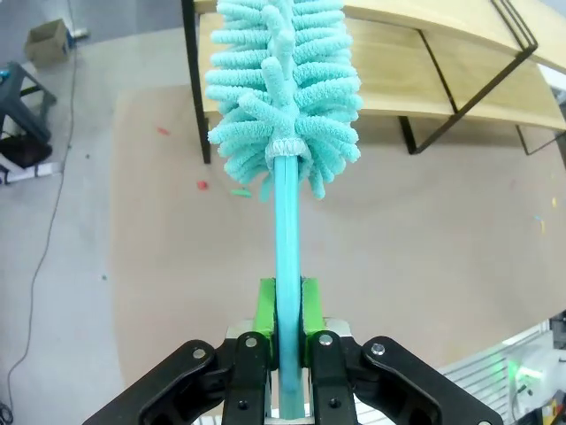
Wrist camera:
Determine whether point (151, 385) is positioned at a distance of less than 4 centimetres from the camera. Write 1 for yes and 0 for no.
0
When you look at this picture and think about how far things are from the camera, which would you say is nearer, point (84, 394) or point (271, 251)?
point (271, 251)
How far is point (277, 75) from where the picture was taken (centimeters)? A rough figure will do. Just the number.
12
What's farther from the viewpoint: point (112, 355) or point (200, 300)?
point (112, 355)
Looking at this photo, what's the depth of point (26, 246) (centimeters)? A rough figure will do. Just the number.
122
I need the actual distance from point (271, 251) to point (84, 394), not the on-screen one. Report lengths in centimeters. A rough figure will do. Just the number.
130
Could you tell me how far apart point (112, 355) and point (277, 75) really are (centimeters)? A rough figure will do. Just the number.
145
